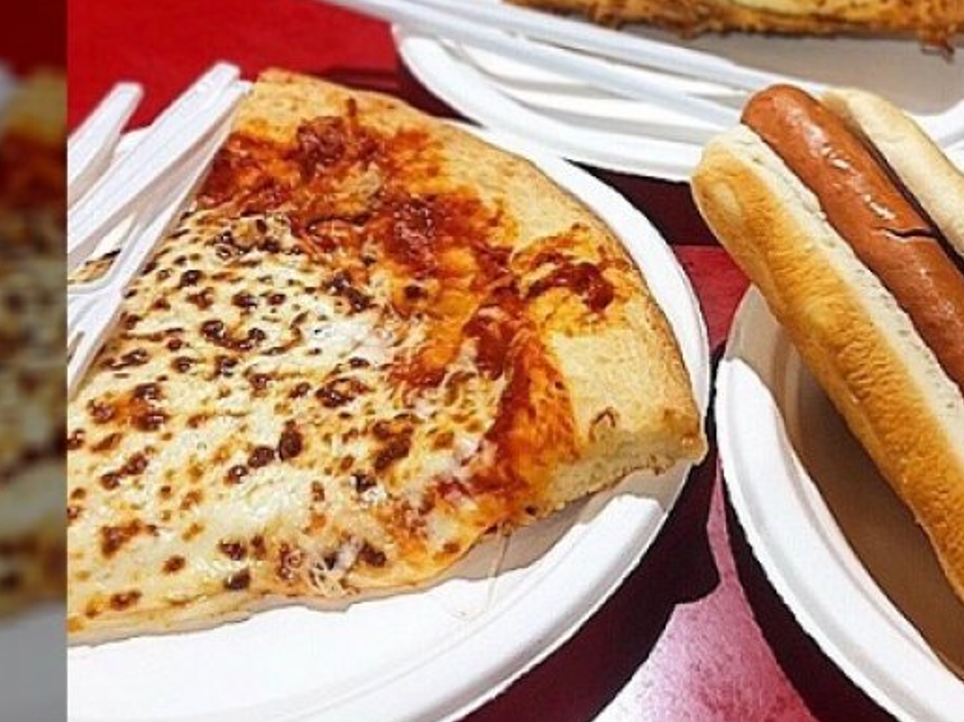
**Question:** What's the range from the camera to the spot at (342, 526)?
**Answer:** Approx. 22.1 inches.

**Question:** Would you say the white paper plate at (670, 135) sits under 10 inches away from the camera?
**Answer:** No.

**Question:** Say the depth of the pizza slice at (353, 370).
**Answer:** Approx. 23.4 inches.

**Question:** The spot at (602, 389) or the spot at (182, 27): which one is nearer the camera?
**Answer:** The spot at (602, 389).

